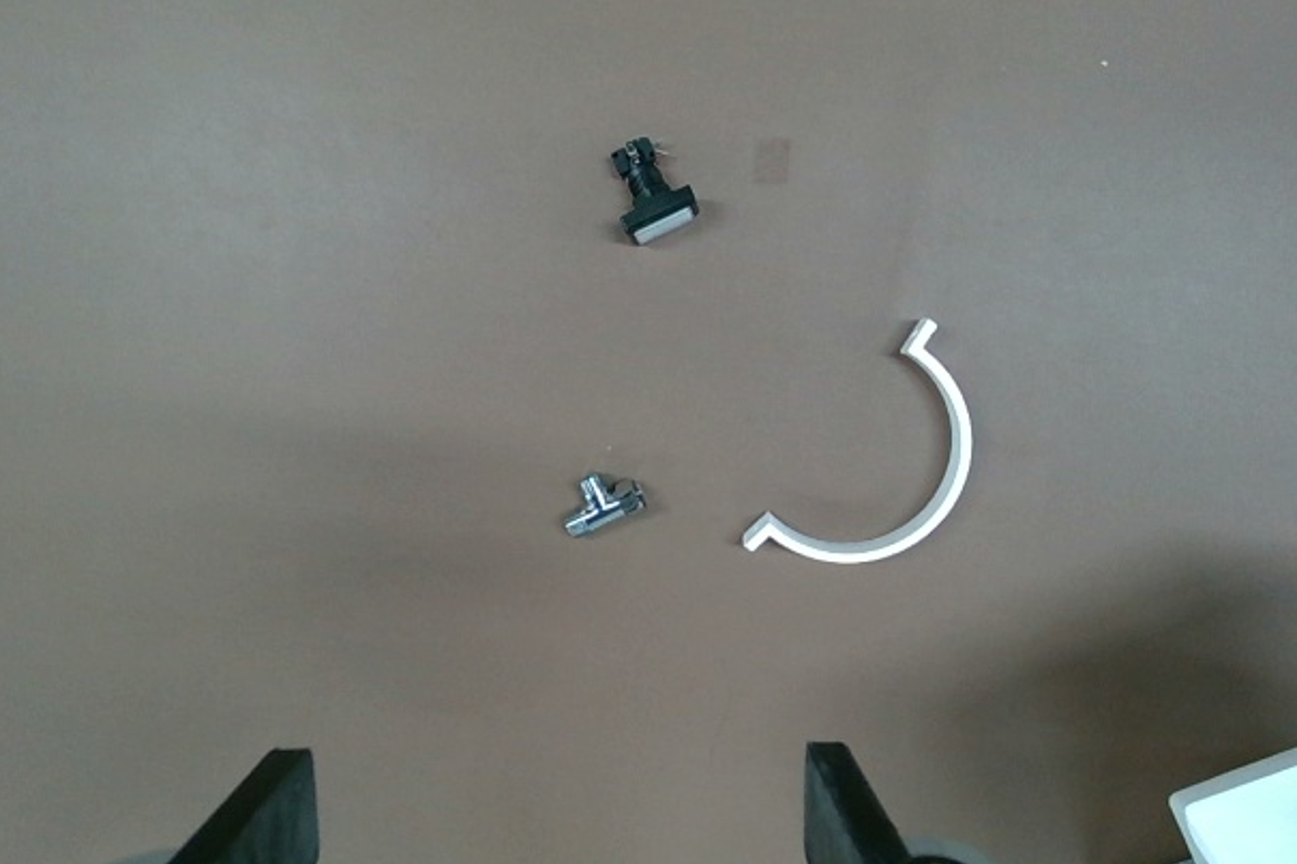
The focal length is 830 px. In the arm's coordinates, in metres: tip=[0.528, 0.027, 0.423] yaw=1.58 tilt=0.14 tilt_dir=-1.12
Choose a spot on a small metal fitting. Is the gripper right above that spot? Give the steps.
Small metal fitting: pixel (603, 504)
Going straight down, the gripper lands at: (680, 449)
Offset right in the picture ≈ -0.052 m
Offset up in the picture ≈ -0.037 m
Picture right, in the arm's axes = (cos(yaw), sin(yaw)) = (cos(1.58), sin(1.58)) = (-0.009, 1.000)
Picture up, in the arm's axes = (-sin(yaw), cos(yaw)) = (-1.000, -0.009)
Move = offset right * picture right + offset up * picture up = -0.052 * (-0.009, 1.000) + (-0.037) * (-1.000, -0.009) = (0.037, -0.052) m
Target = tip + move = (0.528, 0.027) + (0.037, -0.052) = (0.565, -0.025) m
Distance to move = sqrt(0.037^2 + (-0.052)^2) = 0.064 m
Lined up (within 0.02 m)? 0.064 >= 0.02, so no
